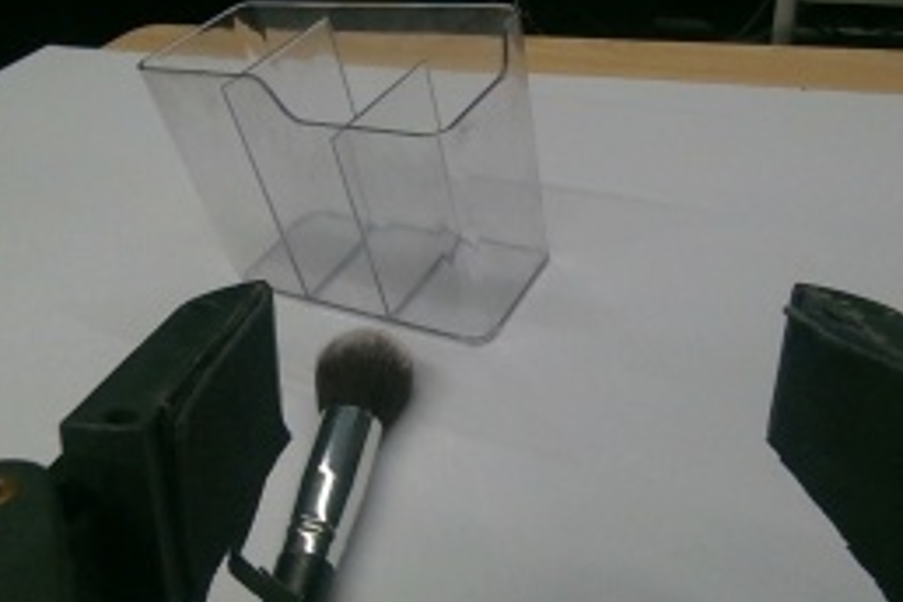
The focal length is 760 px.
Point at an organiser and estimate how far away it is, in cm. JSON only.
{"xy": [365, 159], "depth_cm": 23.9}
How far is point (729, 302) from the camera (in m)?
0.28
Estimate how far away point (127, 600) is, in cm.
7.2
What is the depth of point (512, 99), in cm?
24.9
